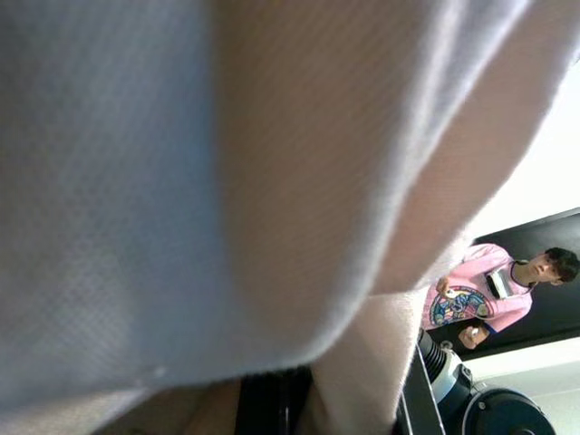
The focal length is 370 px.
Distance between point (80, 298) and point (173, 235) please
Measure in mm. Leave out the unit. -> 20
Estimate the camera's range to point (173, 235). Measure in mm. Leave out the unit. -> 69
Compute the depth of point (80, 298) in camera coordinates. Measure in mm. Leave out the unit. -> 66
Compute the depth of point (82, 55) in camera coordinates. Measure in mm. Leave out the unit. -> 57
